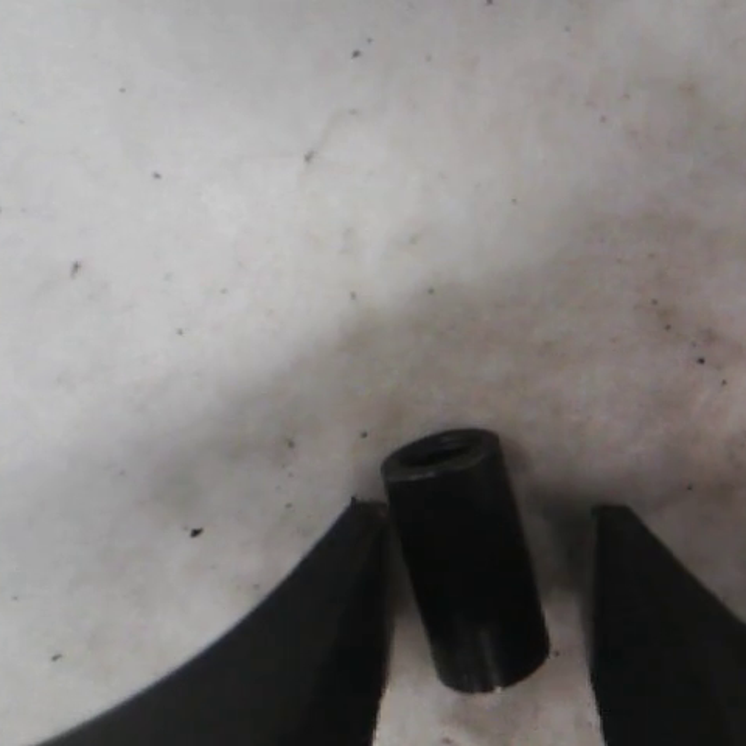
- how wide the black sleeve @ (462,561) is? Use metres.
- Something like 0.017 m.
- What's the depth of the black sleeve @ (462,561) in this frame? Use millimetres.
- Maybe 105 mm.
